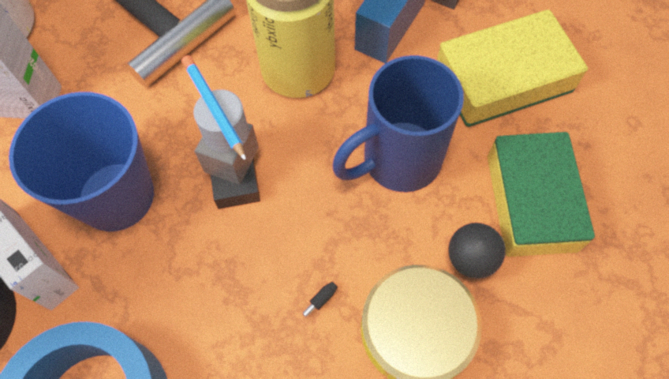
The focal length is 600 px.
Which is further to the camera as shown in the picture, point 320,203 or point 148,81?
point 148,81

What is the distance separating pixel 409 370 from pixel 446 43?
27.7cm

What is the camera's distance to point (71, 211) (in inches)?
16.79

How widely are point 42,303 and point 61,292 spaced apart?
0.015 meters

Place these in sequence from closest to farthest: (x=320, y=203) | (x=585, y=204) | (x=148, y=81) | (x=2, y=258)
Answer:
(x=2, y=258), (x=585, y=204), (x=320, y=203), (x=148, y=81)

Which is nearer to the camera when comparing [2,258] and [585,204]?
[2,258]

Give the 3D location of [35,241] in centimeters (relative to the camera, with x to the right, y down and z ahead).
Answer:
(-23.0, 4.0, 46.6)

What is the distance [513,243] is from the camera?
459 mm

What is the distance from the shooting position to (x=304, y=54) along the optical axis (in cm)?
48.4

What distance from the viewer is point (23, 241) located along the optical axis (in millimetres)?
422

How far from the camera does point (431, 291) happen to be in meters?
0.435

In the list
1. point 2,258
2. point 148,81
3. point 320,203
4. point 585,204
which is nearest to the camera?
point 2,258

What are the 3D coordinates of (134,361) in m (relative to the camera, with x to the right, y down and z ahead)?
(-0.134, 0.115, 0.405)

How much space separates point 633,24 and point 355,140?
329 millimetres

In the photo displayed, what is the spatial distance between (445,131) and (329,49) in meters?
0.136

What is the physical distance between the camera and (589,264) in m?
0.479

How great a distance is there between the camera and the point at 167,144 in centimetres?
52.7

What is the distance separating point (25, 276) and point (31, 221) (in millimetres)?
100

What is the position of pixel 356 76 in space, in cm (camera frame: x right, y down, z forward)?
(2.0, -10.4, 55.4)

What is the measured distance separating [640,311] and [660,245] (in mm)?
60

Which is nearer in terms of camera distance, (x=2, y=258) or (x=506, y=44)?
(x=2, y=258)

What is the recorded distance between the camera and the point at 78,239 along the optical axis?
0.492 meters

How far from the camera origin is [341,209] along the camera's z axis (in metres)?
0.500
